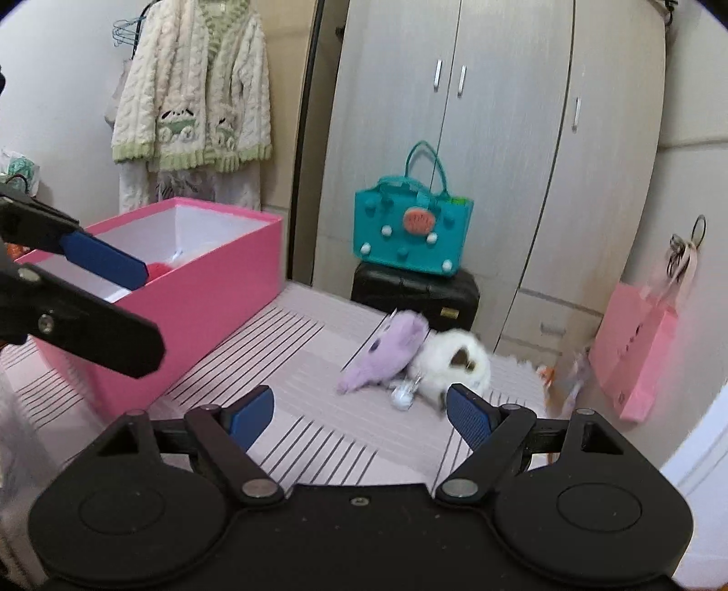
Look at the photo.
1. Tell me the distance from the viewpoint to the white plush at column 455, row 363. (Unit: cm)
28.4 cm
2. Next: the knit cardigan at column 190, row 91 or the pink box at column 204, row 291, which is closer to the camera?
the pink box
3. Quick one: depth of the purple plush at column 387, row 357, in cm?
30.8 cm
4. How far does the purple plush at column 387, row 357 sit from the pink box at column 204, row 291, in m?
0.182 m
